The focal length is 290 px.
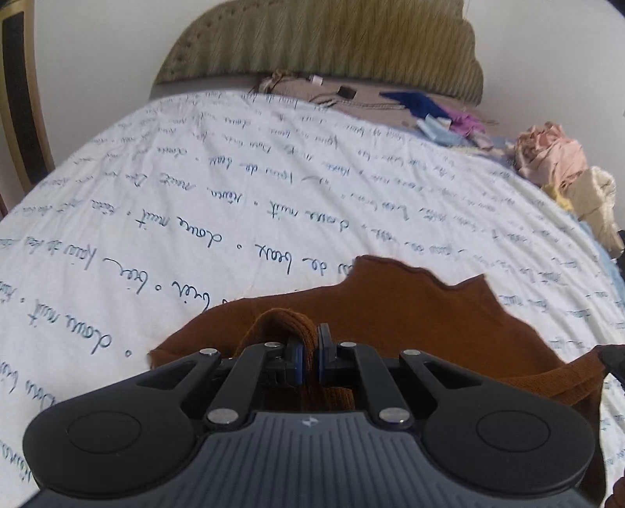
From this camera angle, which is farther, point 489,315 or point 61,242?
point 489,315

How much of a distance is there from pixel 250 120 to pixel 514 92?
216.3 centimetres

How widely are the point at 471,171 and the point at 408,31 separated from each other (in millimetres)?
1075

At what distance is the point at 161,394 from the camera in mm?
62

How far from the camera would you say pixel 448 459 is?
0.04m

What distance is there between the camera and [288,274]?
270mm

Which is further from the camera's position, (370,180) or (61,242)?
(370,180)

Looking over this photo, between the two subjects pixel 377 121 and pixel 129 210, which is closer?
pixel 129 210

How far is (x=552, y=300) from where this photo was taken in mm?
320

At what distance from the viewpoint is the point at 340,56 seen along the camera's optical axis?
3.351 feet

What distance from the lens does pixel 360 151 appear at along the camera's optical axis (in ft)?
1.51

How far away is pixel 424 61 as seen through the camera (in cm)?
123.4

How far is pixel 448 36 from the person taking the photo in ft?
3.77

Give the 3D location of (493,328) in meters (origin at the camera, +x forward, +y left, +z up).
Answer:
(0.266, -0.203, -0.077)

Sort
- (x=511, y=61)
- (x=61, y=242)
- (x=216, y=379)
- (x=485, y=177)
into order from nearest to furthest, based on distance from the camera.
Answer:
(x=216, y=379)
(x=61, y=242)
(x=485, y=177)
(x=511, y=61)

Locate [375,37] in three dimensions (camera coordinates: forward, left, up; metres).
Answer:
(1.009, -0.299, 0.992)

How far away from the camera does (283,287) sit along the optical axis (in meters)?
0.26

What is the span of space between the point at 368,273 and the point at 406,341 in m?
0.08

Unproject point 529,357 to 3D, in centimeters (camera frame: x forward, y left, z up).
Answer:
(24.5, -25.0, -11.2)

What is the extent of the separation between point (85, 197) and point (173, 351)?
225mm

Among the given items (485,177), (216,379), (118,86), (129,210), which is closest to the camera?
(216,379)

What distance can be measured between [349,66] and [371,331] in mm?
1243

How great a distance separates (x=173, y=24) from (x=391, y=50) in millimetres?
987
